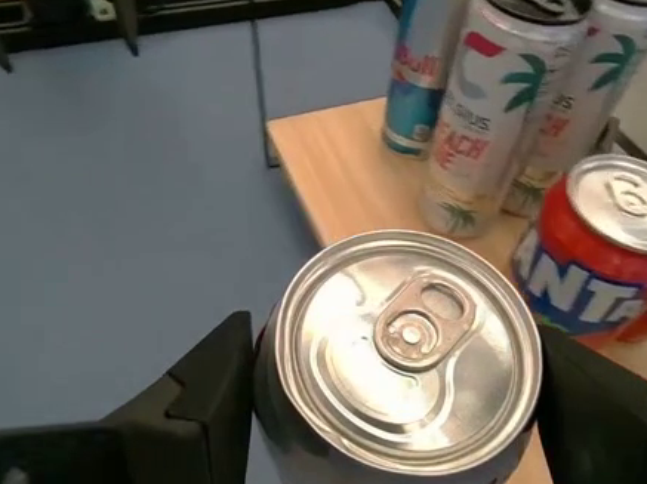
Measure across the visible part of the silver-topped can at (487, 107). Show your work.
Physical size ≈ 5.3 cm
Endpoints: (444, 95), (539, 123)
Size in the image = √((539 - 444)² + (123 - 95)²) = 99 px
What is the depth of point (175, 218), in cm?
38.3
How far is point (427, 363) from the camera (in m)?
0.089
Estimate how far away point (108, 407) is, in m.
0.290
